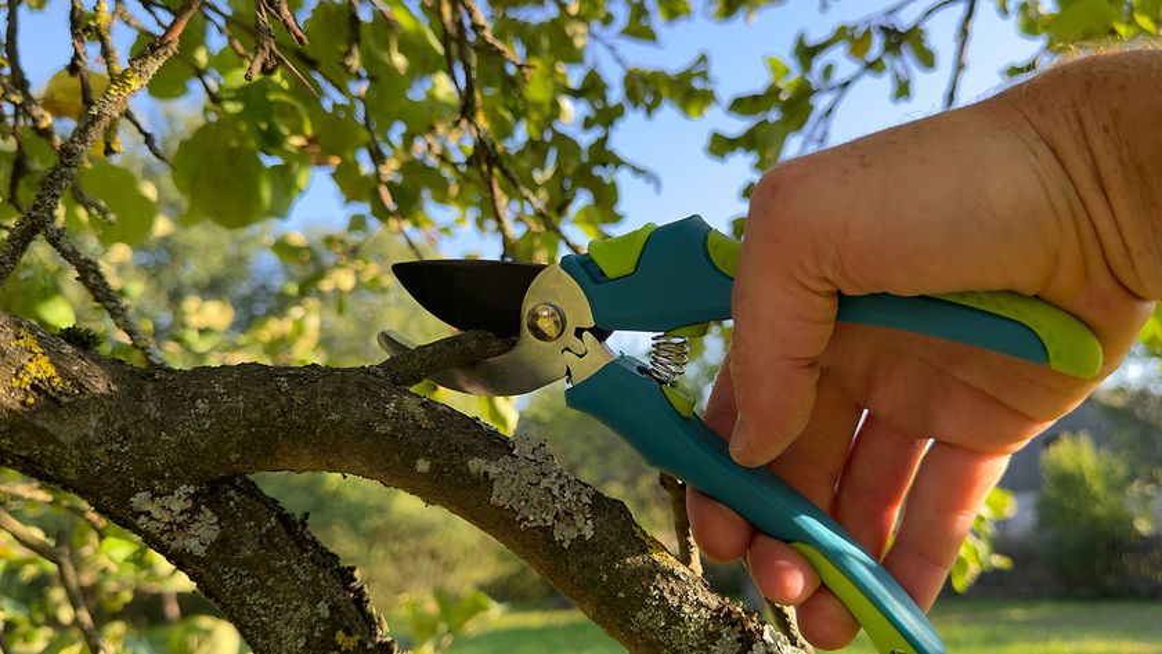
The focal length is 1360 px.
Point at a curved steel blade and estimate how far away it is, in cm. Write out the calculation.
Location: (526, 349)
Edges: (437, 382), (589, 310)
Apparent span = √((589 - 437)² + (382 - 310)²) = 168 px
Actual span ≈ 4.3 cm
Distance from the camera = focal length · actual span / apparent span = 1360 · 4.3 / 168 = 34.8 cm
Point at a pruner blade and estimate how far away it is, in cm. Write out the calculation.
Location: (529, 342)
Edges: (404, 286), (584, 344)
Apparent span = √((584 - 404)² + (344 - 286)²) = 189 px
Actual span ≈ 4.8 cm
Distance from the camera = focal length · actual span / apparent span = 1360 · 4.8 / 189 = 34.5 cm
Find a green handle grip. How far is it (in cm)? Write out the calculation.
Location: (710, 266)
Edges: (565, 262), (1100, 344)
Apparent span = √((1100 - 565)² + (344 - 262)²) = 541 px
Actual span ≈ 13.3 cm
Distance from the camera = focal length · actual span / apparent span = 1360 · 13.3 / 541 = 33.4 cm
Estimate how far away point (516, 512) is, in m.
0.285
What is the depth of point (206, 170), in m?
0.419
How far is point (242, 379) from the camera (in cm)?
28.7
